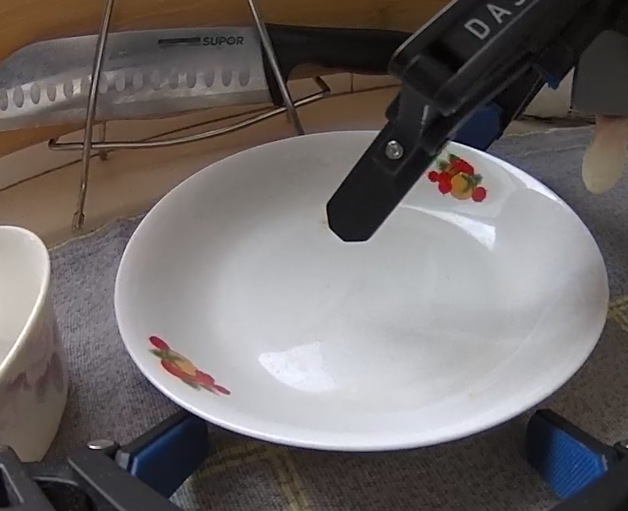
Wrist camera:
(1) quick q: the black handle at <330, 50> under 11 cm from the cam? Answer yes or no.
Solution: No.
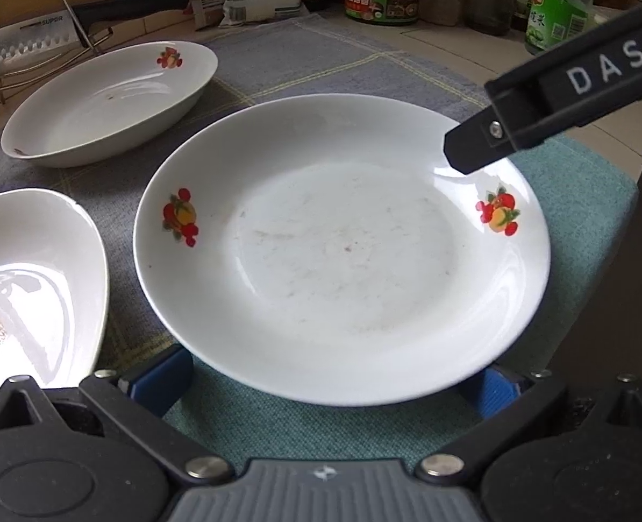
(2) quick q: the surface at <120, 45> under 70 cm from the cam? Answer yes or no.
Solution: Yes.
